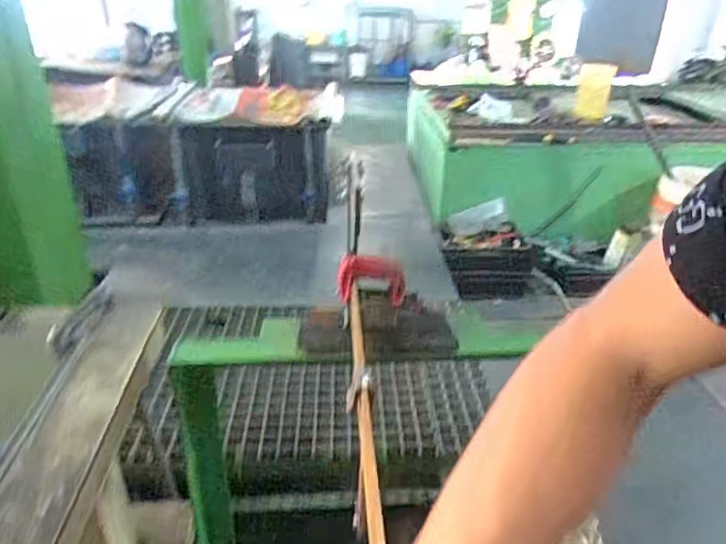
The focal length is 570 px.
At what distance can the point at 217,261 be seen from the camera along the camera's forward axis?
239.2 cm

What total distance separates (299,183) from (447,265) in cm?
75.5

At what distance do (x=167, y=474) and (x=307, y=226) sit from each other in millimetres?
1478

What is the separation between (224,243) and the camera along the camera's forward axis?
242.7cm

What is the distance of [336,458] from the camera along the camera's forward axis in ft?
4.080

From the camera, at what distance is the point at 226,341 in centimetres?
83.4

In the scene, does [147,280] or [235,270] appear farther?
[235,270]

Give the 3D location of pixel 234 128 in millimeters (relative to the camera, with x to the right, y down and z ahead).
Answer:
(-522, -585, 2329)

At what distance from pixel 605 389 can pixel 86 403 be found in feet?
2.081

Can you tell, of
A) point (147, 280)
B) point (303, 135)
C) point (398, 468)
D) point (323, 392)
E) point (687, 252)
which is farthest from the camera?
point (303, 135)

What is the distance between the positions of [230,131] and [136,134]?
35.3 centimetres

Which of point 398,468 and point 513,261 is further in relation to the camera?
point 513,261

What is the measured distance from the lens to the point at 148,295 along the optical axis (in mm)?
2142

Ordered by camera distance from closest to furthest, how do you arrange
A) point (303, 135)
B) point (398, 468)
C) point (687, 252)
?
point (687, 252), point (398, 468), point (303, 135)

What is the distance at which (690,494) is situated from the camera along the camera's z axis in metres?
1.203

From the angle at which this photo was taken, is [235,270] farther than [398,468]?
Yes

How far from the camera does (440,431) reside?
1280mm

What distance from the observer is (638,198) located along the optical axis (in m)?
2.376

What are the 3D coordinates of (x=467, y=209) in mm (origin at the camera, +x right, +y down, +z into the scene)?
(430, -258, 2340)

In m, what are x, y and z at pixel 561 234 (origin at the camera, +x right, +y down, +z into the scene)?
(0.848, -0.161, 2.428)

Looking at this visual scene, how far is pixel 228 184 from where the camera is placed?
2.375 metres

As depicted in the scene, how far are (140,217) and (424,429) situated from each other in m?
1.501

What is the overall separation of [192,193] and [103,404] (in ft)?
5.717
